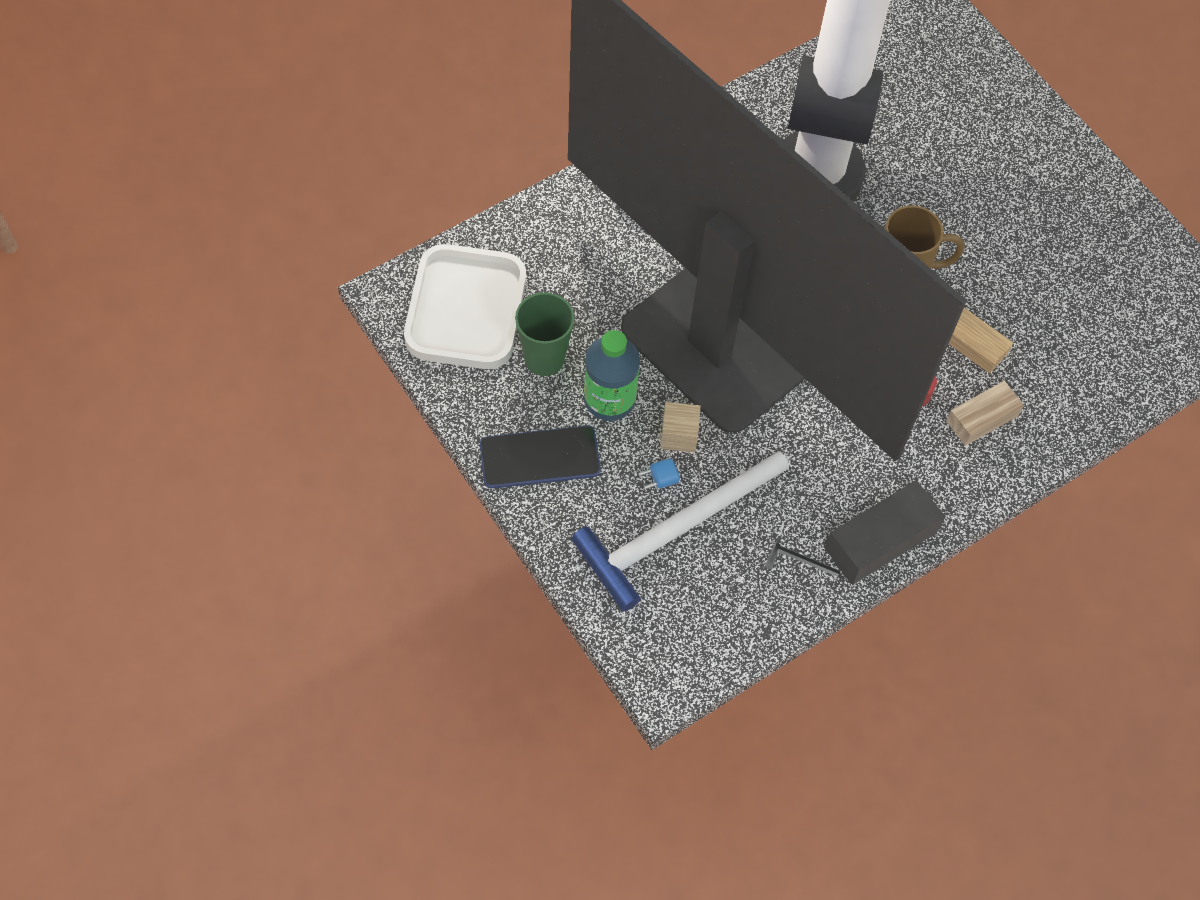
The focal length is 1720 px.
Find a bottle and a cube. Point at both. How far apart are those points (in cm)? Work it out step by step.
Bottle: pixel (611, 376), depth ≈ 206.9 cm
Cube: pixel (680, 427), depth ≈ 211.2 cm
Offset in the image plane ≈ 10.5 cm
Depth offset = 211.2 − 206.9 = 4.3 cm
Distance = √(offset in the image plane² + depth offset²) = √(10.5² + 4.3²) = 11.3 cm
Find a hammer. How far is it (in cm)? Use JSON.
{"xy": [668, 530], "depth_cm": 207.1}
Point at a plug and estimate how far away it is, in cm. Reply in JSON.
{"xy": [662, 474], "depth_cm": 211.1}
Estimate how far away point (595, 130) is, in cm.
209.7
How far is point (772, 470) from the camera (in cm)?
211.3
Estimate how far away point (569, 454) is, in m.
2.131
